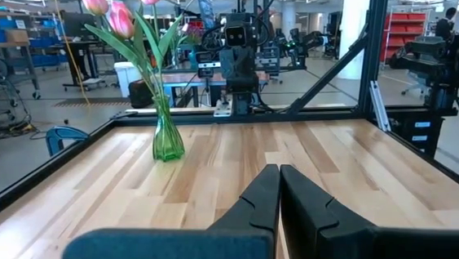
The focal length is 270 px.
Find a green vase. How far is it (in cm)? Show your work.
Position in the image: (169, 146)
Edge pixels: (168, 106), (168, 159)
Size in pixels = 159 - 106 = 53 px
True size ≈ 10.8 cm
Depth = focal length * true size / size in pixels = 270 * 10.8 / 53 = 55.0 cm
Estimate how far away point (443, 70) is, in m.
0.719
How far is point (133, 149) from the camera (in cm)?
59.9
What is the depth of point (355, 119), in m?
0.762
